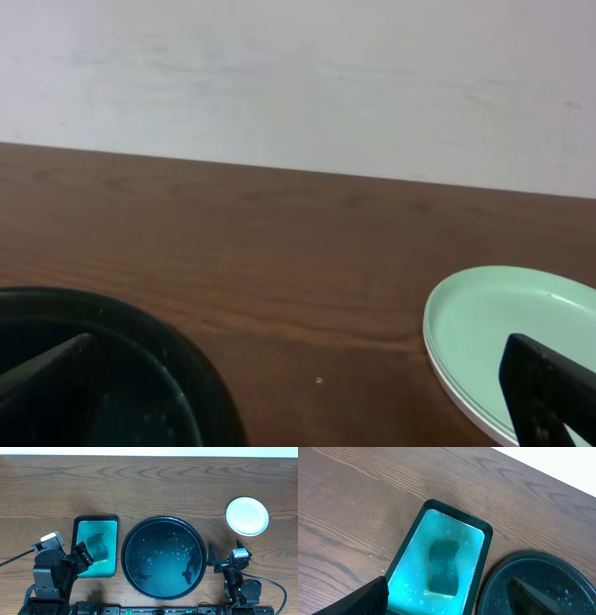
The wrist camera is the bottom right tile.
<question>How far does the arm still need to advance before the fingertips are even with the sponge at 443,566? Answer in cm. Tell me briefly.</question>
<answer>19.1 cm or so.</answer>
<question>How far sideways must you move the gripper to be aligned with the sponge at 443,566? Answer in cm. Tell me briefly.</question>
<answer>Close to 1.0 cm left.</answer>
